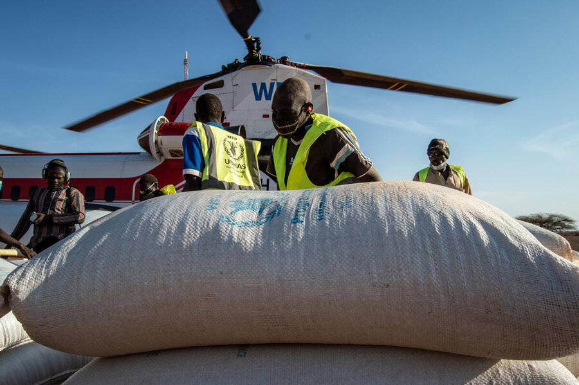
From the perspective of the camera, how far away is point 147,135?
6715 mm

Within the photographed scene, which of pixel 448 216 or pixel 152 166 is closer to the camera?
pixel 448 216

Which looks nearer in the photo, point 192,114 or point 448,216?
point 448,216

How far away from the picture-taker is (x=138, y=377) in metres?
1.29

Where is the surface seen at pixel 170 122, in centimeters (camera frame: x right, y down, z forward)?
(-209, -123, 696)

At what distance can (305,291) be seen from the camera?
3.76ft

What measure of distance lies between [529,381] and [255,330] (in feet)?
2.72

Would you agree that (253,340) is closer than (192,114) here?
Yes

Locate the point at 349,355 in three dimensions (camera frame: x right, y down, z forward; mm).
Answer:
(190, 515, 1256)

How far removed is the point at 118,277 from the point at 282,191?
63 cm

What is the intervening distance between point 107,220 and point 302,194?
715mm

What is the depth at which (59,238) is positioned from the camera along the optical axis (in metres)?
3.26

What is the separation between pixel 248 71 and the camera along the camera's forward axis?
6965mm

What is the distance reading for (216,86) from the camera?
715 cm

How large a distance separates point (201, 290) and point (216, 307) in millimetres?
70

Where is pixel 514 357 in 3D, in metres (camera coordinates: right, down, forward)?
(0.63, 0.46, 1.12)

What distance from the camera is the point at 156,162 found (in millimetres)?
7312

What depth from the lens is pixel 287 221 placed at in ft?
4.15

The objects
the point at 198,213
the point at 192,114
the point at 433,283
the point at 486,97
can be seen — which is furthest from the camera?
the point at 192,114

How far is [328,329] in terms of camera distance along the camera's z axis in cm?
118

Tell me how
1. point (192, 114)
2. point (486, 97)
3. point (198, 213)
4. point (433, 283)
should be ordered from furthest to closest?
point (192, 114), point (486, 97), point (198, 213), point (433, 283)

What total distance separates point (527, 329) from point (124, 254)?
118 cm

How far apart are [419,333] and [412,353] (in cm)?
15
